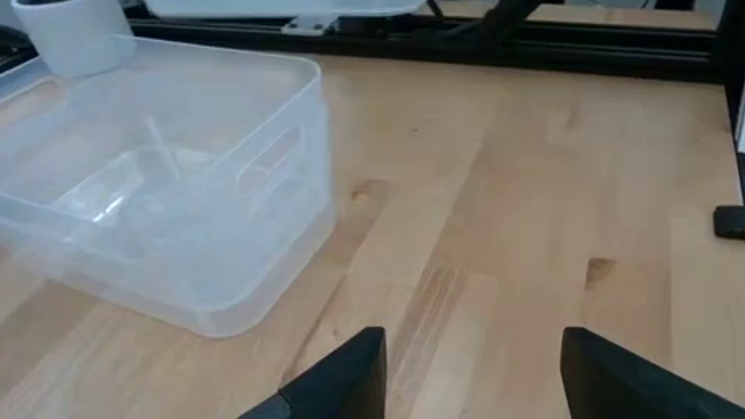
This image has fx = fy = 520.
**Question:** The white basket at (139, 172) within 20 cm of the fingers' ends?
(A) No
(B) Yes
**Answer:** A

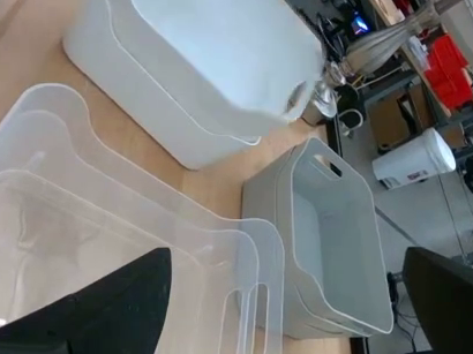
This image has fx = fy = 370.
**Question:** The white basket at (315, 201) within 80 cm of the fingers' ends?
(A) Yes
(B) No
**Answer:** A

